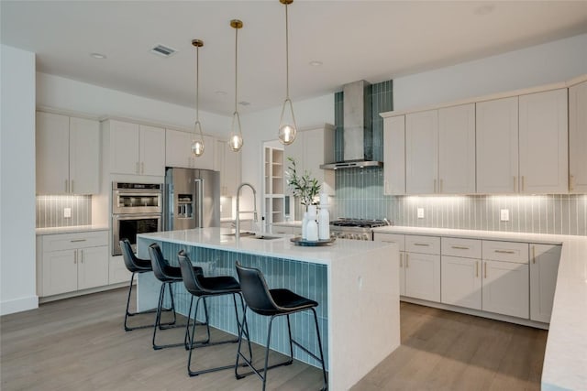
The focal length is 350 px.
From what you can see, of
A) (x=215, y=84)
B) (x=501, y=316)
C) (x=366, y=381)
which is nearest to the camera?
(x=366, y=381)

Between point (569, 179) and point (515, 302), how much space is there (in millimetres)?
1282

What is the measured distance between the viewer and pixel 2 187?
3777 mm

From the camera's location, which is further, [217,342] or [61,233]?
[61,233]

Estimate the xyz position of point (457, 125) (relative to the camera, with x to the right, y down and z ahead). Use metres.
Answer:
(1.87, -0.80, 3.99)

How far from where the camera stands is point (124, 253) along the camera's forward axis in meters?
3.38

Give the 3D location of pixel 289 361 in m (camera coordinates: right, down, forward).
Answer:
(-0.03, 1.27, 2.69)

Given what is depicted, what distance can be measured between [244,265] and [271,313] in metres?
1.06

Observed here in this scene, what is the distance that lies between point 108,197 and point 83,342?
2.24 m

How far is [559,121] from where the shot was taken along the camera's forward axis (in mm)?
3387

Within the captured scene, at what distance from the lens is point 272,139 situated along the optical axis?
21.4ft

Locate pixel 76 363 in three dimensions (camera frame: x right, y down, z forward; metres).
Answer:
(-1.67, 1.30, 2.70)

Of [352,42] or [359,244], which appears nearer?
[359,244]

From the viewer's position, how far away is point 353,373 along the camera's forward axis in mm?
2346

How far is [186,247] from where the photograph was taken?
12.2 feet

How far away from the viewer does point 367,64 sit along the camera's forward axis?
4.30 m

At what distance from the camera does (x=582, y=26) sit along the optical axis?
3.34 metres

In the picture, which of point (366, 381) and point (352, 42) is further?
point (352, 42)

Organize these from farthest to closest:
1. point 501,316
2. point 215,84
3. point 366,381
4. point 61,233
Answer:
point 215,84 → point 61,233 → point 501,316 → point 366,381

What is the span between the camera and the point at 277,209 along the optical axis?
7.05 m

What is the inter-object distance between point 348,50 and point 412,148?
142 centimetres

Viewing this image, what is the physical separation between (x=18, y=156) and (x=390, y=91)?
4610 mm

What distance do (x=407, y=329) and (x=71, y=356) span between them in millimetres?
2926
